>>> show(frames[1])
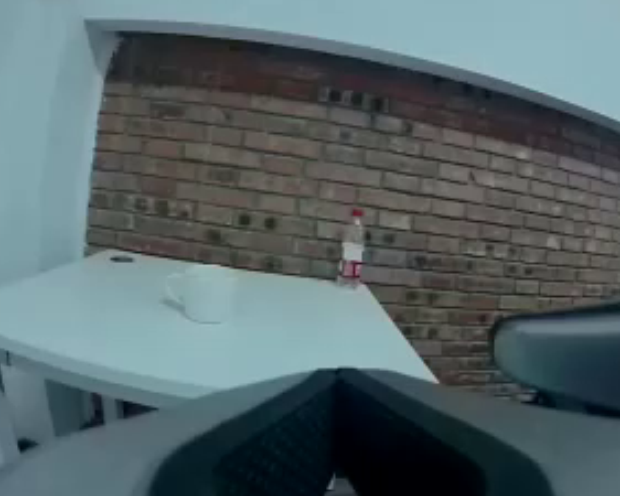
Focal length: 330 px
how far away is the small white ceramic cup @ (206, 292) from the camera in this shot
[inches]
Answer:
22.8 inches.
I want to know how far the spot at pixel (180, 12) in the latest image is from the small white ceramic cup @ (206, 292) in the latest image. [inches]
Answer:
28.9 inches.
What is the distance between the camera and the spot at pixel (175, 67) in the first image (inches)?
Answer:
35.1 inches.
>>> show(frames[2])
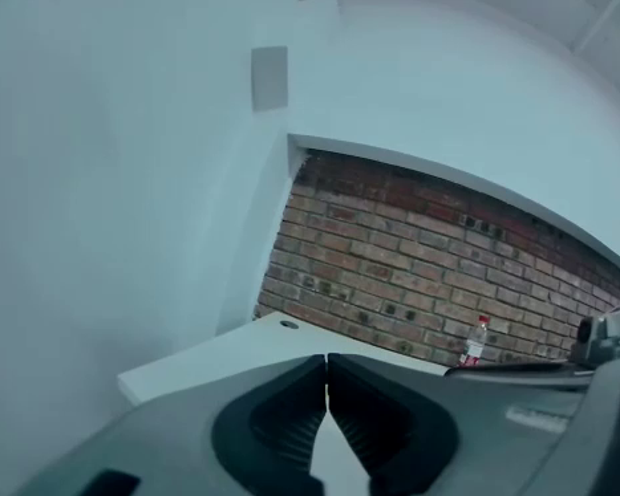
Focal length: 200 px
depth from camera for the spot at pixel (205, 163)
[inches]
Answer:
22.1 inches.
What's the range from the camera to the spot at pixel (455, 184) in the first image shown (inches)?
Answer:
39.3 inches.
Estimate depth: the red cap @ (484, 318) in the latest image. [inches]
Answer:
20.4 inches.
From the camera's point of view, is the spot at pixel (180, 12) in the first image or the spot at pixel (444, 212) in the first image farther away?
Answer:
The spot at pixel (444, 212) in the first image.
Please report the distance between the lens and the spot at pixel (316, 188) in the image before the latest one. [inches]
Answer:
38.4 inches.
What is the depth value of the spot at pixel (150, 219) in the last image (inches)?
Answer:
17.4 inches.
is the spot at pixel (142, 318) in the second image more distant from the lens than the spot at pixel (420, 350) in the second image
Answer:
Nope.
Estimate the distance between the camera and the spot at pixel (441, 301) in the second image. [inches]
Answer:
24.9 inches.
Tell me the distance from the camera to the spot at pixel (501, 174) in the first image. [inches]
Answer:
39.6 inches.
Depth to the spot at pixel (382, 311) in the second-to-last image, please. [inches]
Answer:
30.9 inches.
